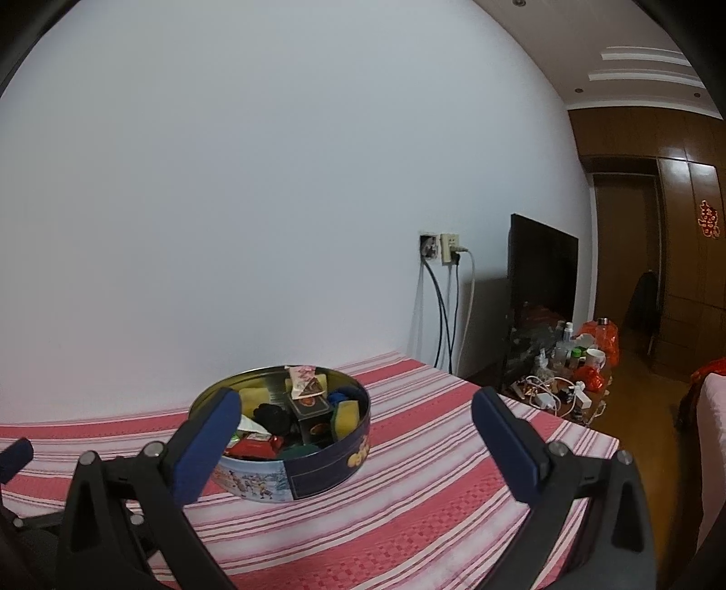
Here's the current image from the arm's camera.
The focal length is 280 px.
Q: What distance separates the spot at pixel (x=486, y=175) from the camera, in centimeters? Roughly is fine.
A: 83cm or so.
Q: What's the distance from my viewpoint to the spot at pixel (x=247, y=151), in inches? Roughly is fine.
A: Roughly 17in.
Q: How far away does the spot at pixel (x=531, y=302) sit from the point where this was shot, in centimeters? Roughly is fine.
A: I'd say 75cm.
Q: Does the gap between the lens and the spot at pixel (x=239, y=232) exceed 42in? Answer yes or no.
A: no
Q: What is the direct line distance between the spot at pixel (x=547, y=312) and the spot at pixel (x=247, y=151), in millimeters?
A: Roughly 1071mm.
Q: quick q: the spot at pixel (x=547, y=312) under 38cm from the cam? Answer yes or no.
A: no
